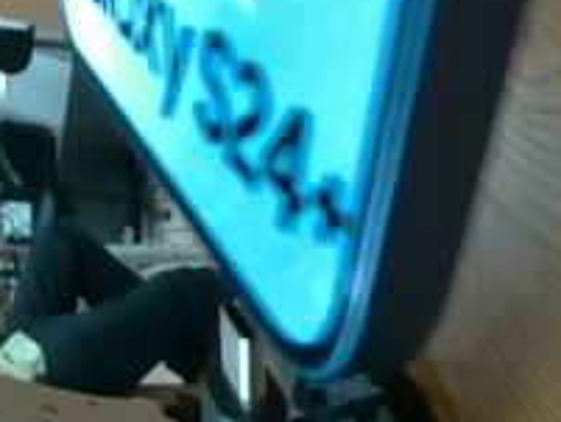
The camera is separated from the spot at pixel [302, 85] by 56 mm.
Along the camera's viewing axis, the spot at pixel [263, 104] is 62 mm out.
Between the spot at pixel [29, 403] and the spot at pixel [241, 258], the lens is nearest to the spot at pixel [241, 258].
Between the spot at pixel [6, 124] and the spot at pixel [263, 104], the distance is 3680 mm.
